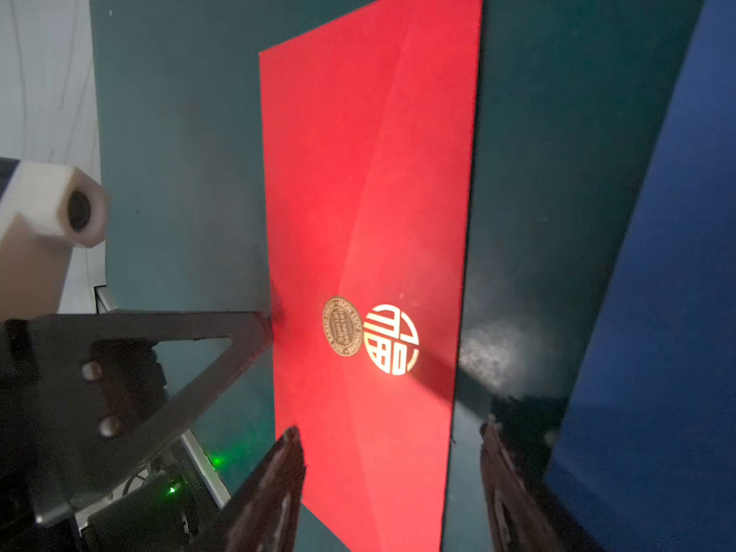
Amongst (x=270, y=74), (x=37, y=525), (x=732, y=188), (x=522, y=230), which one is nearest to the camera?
(x=732, y=188)

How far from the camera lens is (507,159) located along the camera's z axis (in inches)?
3.32

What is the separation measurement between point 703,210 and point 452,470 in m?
0.100

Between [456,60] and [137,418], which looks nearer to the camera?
[456,60]

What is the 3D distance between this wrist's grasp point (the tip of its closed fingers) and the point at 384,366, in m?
0.032

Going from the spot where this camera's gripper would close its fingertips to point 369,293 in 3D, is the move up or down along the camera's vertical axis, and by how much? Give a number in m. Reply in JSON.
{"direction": "up", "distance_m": 0.043}

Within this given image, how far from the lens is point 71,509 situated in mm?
109

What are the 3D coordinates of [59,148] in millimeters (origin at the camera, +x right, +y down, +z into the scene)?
(-334, -129, 351)

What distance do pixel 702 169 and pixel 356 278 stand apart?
0.101 m

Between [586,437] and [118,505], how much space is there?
328 mm

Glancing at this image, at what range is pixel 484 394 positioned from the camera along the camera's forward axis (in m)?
0.099

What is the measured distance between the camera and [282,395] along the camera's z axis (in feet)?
0.580

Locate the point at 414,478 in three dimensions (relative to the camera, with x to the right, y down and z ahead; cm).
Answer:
(1.9, 7.5, 12.3)

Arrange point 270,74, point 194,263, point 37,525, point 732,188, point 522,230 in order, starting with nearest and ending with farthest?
point 732,188
point 522,230
point 37,525
point 270,74
point 194,263

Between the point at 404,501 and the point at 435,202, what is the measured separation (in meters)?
0.113

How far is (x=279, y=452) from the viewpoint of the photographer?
0.286ft

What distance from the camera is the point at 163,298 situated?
280mm

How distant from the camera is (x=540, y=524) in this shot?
0.059 meters

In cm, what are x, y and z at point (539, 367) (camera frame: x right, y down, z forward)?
(4.9, 2.4, 8.6)

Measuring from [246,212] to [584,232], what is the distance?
158 millimetres

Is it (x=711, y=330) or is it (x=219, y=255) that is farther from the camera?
(x=219, y=255)

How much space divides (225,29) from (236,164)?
0.063m

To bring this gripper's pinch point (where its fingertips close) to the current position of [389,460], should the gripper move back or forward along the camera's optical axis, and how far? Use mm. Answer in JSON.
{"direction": "forward", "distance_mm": 34}

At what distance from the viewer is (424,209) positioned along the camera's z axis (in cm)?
10.2

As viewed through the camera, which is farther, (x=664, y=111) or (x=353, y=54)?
(x=353, y=54)

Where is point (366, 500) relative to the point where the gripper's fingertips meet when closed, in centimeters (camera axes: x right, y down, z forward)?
(-0.6, 4.6, 4.7)

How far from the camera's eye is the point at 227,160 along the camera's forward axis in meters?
0.179
